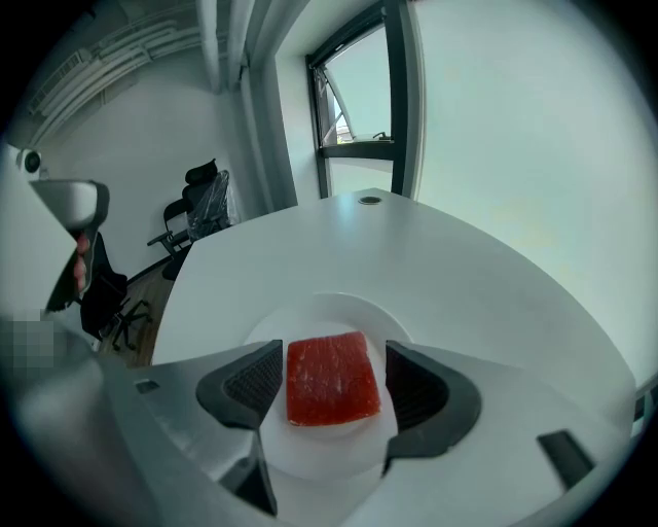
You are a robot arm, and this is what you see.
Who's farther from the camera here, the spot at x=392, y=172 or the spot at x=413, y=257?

The spot at x=392, y=172 is the more distant one.

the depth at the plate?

It's roughly 14.5cm from the lens.

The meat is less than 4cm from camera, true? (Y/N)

N

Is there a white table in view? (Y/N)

Y

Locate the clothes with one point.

I can't spot any clothes.

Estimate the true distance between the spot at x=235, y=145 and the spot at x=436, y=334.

The distance is about 247.9cm.

